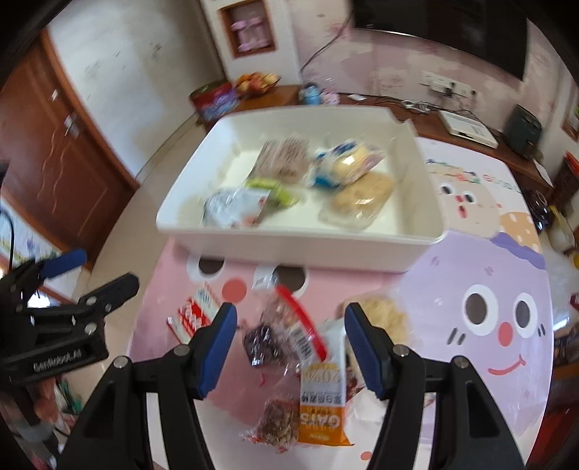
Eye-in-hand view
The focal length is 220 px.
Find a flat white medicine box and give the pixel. This photo doesn't show any flat white medicine box.
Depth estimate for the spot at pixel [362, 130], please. 314 millimeters
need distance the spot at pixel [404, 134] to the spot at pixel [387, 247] 207 millimeters
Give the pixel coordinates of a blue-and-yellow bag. [344, 163]
